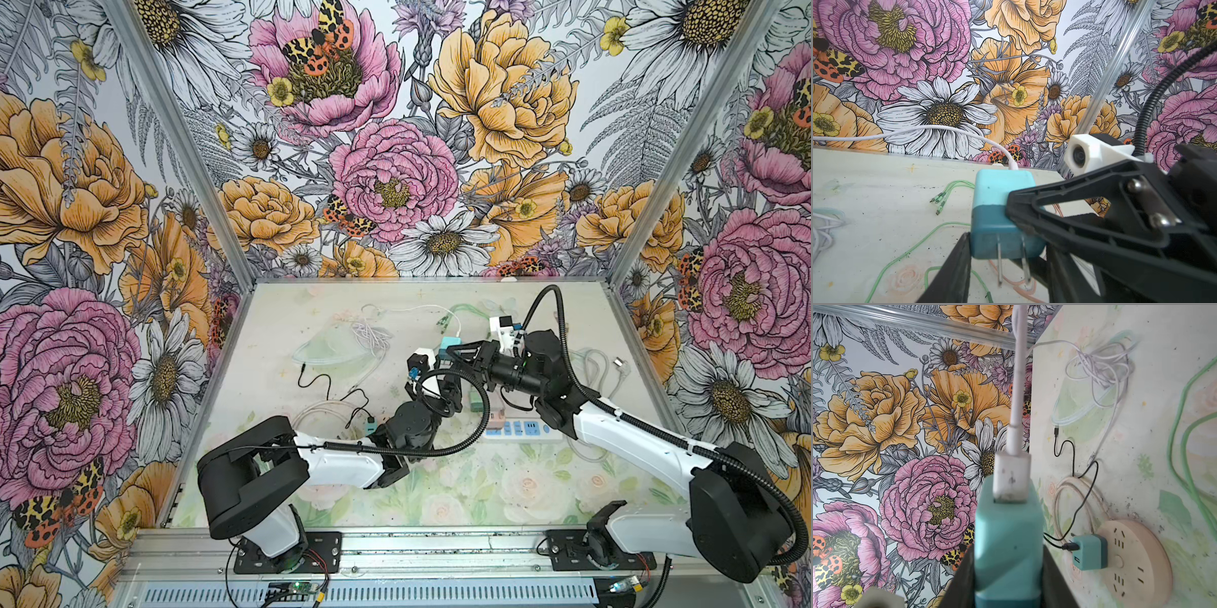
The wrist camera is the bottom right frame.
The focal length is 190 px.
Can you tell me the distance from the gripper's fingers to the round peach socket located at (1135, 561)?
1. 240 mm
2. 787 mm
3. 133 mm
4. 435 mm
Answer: 1. 240 mm
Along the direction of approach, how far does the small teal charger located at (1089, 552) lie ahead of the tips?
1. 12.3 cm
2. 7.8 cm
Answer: 1. 12.3 cm
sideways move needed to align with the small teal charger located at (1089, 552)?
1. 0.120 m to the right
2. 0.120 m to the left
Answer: 1. 0.120 m to the right
